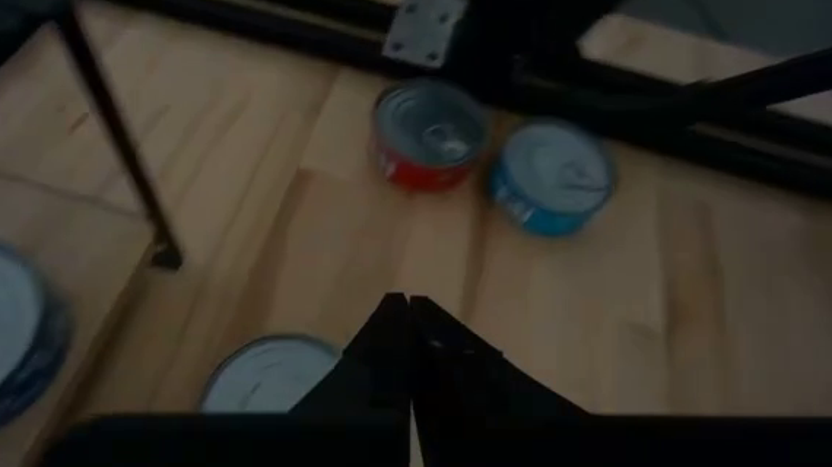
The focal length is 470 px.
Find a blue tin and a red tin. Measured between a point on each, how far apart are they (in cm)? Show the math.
Blue tin: pixel (553, 175), depth ~ 33.1 cm
Red tin: pixel (431, 137), depth ~ 33.7 cm
Offset across the image ~ 9.0 cm
Depth offset = 33.7 - 33.1 = 0.6 cm
Total distance = sqrt(offset across the image**2 + depth offset**2) = sqrt(9.0**2 + 0.6**2) = 9.0 cm
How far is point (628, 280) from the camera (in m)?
0.33
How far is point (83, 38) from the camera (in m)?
0.16
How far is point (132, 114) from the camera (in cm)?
35.7
